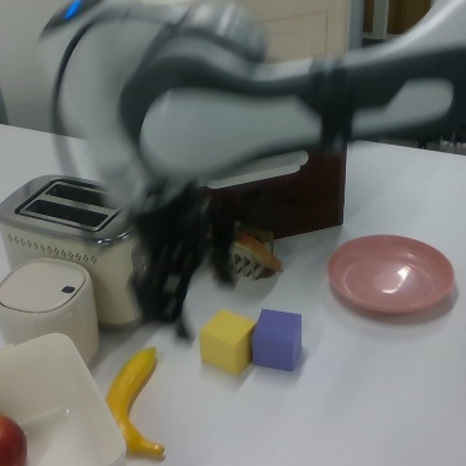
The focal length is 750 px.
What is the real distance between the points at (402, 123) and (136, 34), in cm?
21.7
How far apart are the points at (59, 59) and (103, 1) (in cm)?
5.7
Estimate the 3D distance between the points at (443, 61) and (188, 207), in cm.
27.1
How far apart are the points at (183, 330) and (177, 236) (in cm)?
10.6
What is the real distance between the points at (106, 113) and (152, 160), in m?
0.10
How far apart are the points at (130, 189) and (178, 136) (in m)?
0.15
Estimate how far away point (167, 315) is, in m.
0.72
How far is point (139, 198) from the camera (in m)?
0.65
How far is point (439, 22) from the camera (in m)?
0.51
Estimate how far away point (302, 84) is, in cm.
49.6
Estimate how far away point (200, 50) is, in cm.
52.1
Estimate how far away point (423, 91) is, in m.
0.50
